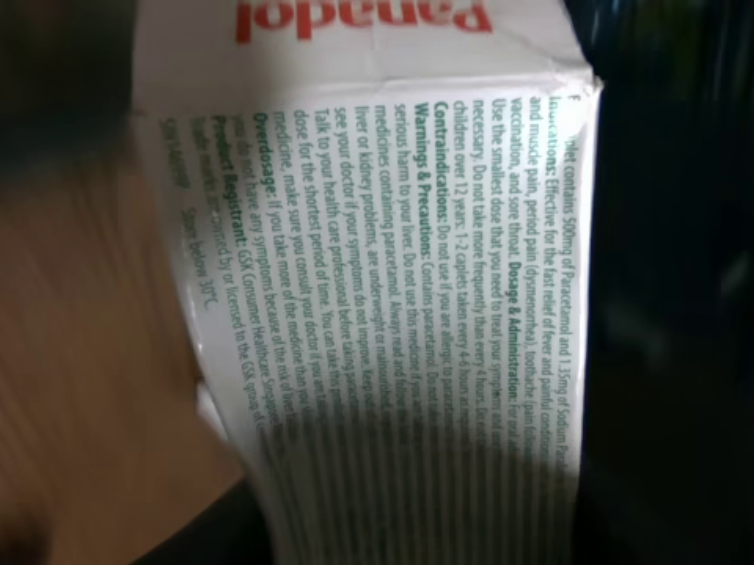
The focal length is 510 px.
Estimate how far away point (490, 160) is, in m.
0.06
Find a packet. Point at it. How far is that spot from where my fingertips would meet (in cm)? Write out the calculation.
Where the fingertips would meet: pixel (418, 463), depth ≈ 9.5 cm
Packet: pixel (365, 131), depth ≈ 5.6 cm
Forward = object depth - fingertip depth = 5.6 - 9.5 = -3.9 cm
Right of the fingertips ≈ -0.5 cm
Down from the fingertips ≈ -5.1 cm
Straight-line distance = √(forward² + right² + down²) = √((-3.9)² + (-0.5)² + (-5.1)²) = 6.4 cm
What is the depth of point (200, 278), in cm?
6.1
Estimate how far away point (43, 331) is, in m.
0.40
